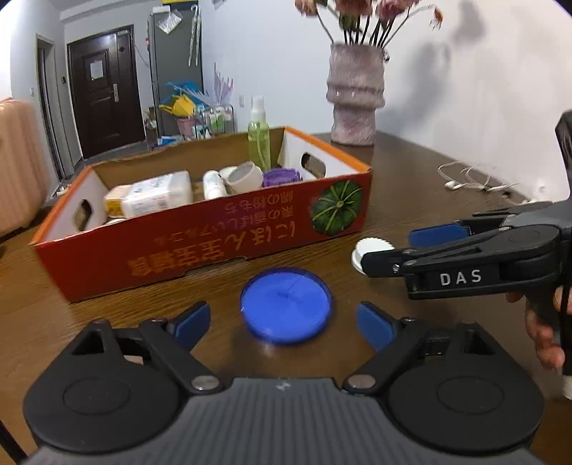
1. What distance is the surface at [413, 88] from the camera at?
587 millimeters
2. Q: distance between the surface at [85, 242] and the surface at [263, 395]?
197 millimeters
3. Which has the lower depth value, the surface at [370, 88] or the surface at [170, 259]?
the surface at [170, 259]
4. How far away from the viewer does the surface at [111, 250] sit?
185 millimeters
5. Given 100 millimeters, is the surface at [143, 298] nearer the camera than that?
no
6. At what distance from the camera does the surface at [85, 242] appear?
171 millimeters
7. Depth estimate for the surface at [263, 395], please.
54 millimeters
